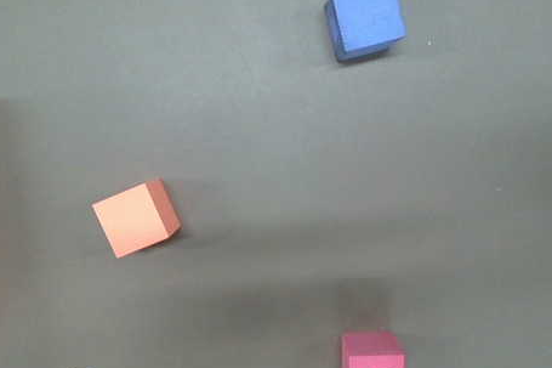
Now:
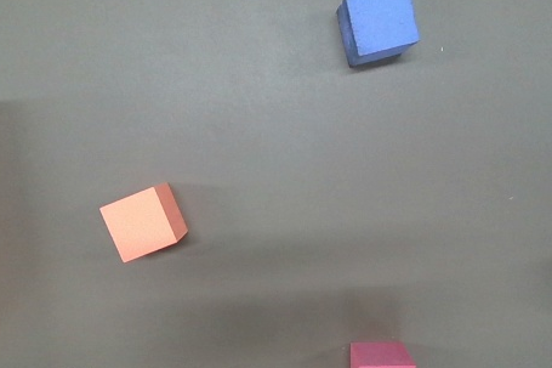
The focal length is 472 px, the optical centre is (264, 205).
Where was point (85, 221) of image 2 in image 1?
[79, 218]
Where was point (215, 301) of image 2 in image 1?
[208, 294]
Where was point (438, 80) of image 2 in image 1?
[425, 74]
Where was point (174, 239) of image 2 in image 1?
[166, 234]
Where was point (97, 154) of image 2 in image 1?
[90, 151]
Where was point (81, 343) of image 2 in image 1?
[78, 336]
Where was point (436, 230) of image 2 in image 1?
[424, 222]
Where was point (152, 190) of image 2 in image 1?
[143, 186]
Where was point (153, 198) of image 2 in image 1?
[145, 194]
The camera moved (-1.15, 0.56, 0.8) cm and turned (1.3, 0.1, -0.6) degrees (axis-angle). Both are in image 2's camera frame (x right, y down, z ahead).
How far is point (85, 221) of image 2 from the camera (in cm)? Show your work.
Match in image 1: (79, 218)
Lens distortion: small
With the camera's turn undone = (79, 218) rotated by (-1.3, -0.1, 0.6) degrees = (78, 227)
Shift in x = 78 − 85 = -7 px, too small to triangulate
Depth ≈ 53.0 cm
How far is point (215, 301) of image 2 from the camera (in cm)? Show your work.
Match in image 1: (208, 294)
Lens distortion: small
With the camera's turn undone = (208, 294) rotated by (-1.3, -0.1, 0.6) degrees = (206, 305)
Shift in x = 206 − 215 = -9 px, too small to triangulate
Depth ≈ 54.0 cm
